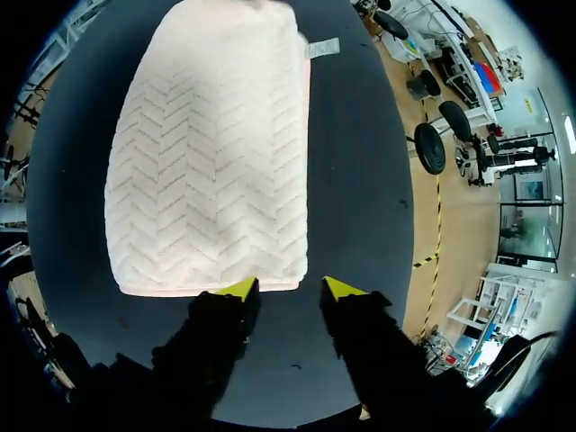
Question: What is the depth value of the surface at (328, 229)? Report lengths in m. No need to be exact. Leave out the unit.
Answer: 0.20

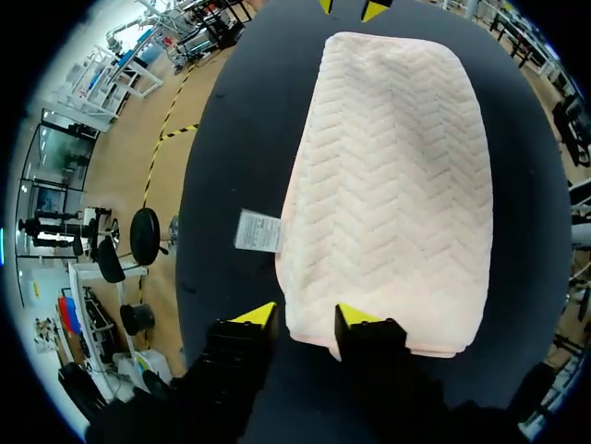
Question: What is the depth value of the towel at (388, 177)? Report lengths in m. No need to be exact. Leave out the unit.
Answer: 0.16

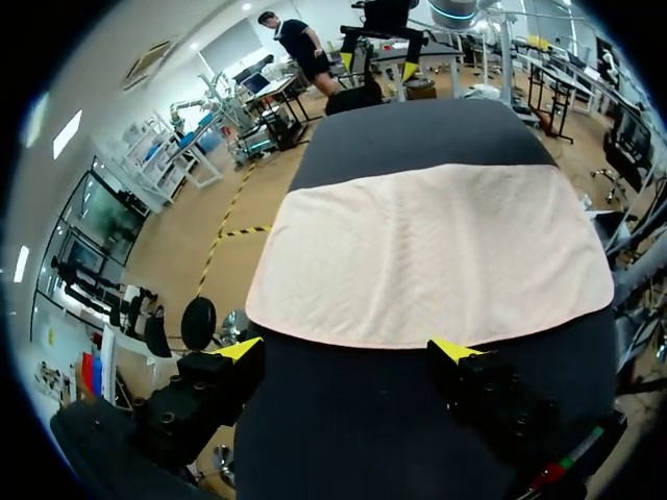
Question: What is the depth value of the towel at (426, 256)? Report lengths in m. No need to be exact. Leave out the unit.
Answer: 0.32

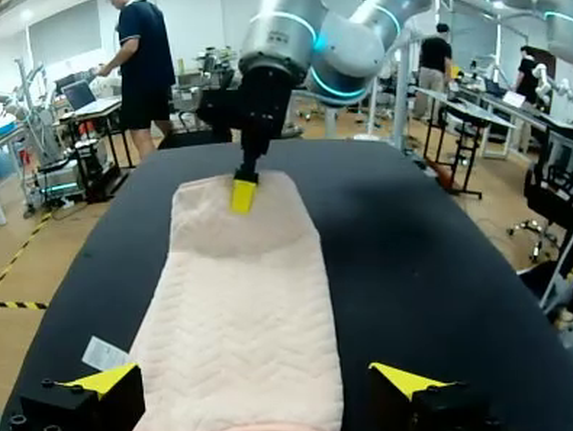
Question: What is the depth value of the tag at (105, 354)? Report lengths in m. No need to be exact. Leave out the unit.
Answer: 0.25

